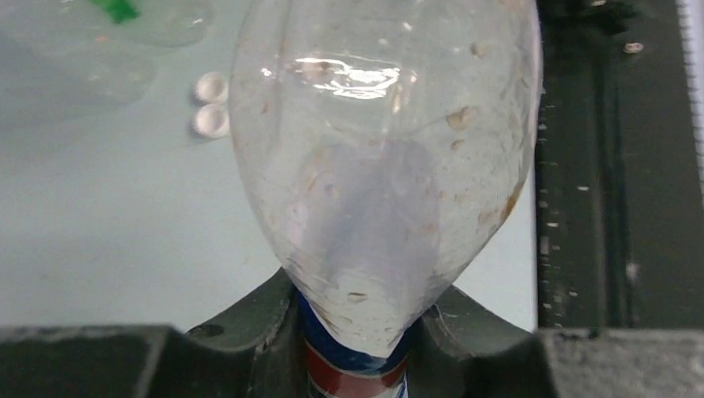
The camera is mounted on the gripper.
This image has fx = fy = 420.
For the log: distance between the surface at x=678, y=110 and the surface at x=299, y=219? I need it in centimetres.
37.7 centimetres.
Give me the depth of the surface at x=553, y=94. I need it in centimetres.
34.8 centimetres.
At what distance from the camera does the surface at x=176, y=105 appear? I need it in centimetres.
42.8 centimetres.
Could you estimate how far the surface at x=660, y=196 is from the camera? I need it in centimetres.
31.0 centimetres.
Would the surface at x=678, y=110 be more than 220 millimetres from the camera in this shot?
Yes.
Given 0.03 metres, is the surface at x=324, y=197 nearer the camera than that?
No.
